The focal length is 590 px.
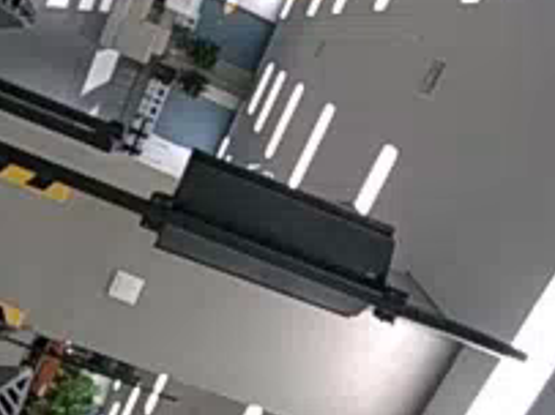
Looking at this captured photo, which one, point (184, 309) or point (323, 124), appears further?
point (323, 124)

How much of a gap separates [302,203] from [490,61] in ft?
7.292

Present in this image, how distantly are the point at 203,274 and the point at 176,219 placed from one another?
86.2 centimetres

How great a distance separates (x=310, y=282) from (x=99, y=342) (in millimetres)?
1203

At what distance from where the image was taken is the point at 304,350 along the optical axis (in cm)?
267.3

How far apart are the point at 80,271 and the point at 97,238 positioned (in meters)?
0.166

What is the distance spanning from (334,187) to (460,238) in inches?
88.95

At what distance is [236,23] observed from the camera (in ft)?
36.742

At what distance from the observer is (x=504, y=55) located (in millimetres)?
3380

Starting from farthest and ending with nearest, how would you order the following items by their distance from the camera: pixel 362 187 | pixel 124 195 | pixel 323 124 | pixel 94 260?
1. pixel 323 124
2. pixel 362 187
3. pixel 94 260
4. pixel 124 195

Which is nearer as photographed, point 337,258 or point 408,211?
point 337,258

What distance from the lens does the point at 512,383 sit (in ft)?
7.708

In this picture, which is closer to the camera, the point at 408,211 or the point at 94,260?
the point at 94,260

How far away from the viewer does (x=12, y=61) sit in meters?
3.452

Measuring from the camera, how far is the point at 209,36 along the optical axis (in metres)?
11.185

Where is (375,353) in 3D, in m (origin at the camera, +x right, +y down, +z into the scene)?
(0.442, 0.663, 2.719)

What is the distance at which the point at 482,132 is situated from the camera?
329.3cm

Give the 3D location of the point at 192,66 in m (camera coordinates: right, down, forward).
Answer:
(-1.637, -2.710, 11.256)

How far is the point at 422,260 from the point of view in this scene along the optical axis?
337.2cm

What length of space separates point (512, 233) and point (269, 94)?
7.853 meters

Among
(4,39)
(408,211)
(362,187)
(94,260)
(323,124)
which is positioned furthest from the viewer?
(323,124)

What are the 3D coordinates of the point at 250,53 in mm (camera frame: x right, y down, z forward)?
(-540, -2992, 11373)

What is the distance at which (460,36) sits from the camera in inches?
158.21
